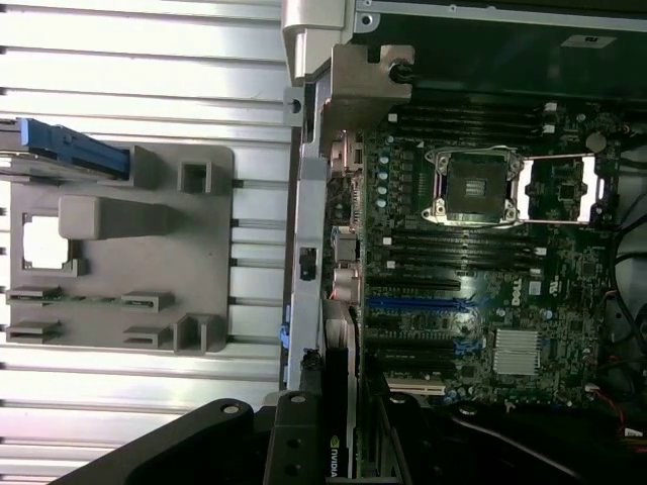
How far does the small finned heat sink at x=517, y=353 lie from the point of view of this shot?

around 39.1 cm

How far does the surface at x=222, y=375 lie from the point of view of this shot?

around 41.2 cm

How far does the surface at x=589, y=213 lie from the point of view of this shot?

around 34.0 cm

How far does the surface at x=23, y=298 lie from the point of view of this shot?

around 37.5 cm

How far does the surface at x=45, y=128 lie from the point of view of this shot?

around 24.4 cm

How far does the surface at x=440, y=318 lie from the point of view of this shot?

around 39.2 cm

